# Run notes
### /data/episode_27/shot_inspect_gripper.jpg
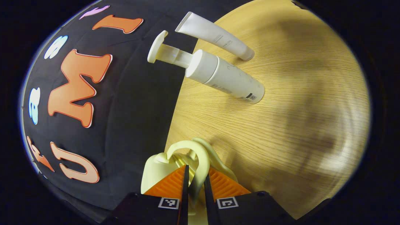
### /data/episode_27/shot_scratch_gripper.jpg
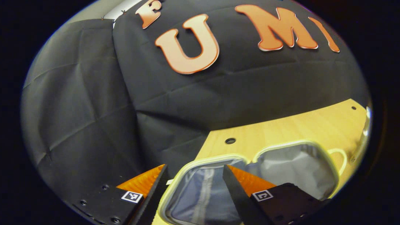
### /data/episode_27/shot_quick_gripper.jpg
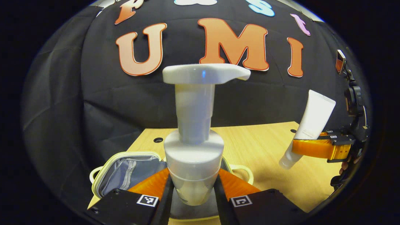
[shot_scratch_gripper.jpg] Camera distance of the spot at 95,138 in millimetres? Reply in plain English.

The spot at 95,138 sits about 410 mm away.

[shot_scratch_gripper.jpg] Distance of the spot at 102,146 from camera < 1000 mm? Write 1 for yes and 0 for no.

1

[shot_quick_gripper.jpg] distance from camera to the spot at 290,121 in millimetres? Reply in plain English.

Approximately 704 mm.

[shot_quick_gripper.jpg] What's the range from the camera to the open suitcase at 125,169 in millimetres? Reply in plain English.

About 349 mm.

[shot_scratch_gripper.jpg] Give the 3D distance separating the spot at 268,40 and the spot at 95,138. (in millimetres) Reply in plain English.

Around 1009 mm, point to point.

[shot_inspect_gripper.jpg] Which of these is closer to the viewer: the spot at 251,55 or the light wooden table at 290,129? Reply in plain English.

It looks like the light wooden table at 290,129 is nearer.

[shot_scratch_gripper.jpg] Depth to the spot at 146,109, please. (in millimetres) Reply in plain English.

Estimated at 714 mm.

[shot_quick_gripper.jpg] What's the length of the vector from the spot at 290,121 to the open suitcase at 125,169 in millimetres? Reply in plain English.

1081 mm

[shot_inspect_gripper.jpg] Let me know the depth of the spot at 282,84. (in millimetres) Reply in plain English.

Maybe 137 mm.

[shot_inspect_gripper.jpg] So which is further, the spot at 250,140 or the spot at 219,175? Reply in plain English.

Farther: the spot at 250,140

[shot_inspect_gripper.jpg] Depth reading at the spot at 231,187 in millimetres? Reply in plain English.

That's 80 mm.

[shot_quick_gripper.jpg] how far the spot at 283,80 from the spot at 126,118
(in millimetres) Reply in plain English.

Roughly 1031 mm in a straight line.

